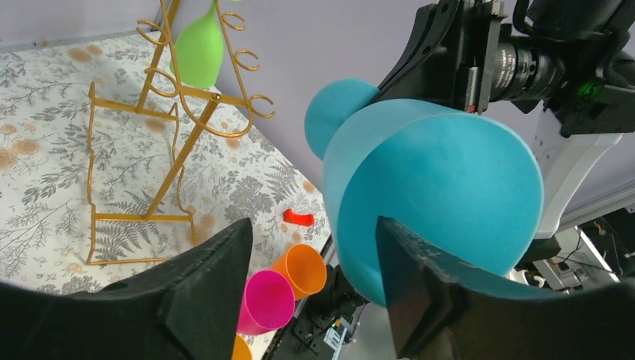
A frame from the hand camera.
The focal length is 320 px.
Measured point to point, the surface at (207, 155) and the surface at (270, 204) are 18.6 cm apart.
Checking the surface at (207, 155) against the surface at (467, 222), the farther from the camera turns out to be the surface at (207, 155).
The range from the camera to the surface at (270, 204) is 78.1 cm.
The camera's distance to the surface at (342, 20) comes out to 71.3 cm.
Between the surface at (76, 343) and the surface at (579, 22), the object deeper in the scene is the surface at (579, 22).
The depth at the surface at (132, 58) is 74.7 cm.
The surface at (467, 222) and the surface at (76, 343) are 14.5 cm apart.
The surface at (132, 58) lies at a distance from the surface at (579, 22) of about 82.8 cm.
